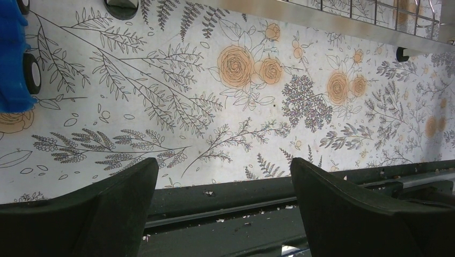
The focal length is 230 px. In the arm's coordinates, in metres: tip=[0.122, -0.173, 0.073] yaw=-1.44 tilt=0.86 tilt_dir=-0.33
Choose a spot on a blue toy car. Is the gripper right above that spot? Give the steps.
Blue toy car: at (19, 68)
Where the gripper would land: (191, 143)
Gap right in the image ~ -0.108 m
Gap up in the image ~ 0.056 m
Image right, in the arm's axes = (cos(yaw), sin(yaw)) = (cos(-1.44), sin(-1.44)) = (0.130, -0.991)
Image up, in the arm's axes = (-sin(yaw), cos(yaw)) = (0.991, 0.130)
Move = gap right * image right + gap up * image up = -0.108 * (0.130, -0.991) + 0.056 * (0.991, 0.130) = (0.041, 0.114) m
New position = tip + move = (0.122, -0.173) + (0.041, 0.114) = (0.163, -0.059) m
Distance to move = sqrt(0.041**2 + 0.114**2) = 0.121 m
Lined up (within 0.02 m)? 0.121 >= 0.02, so no
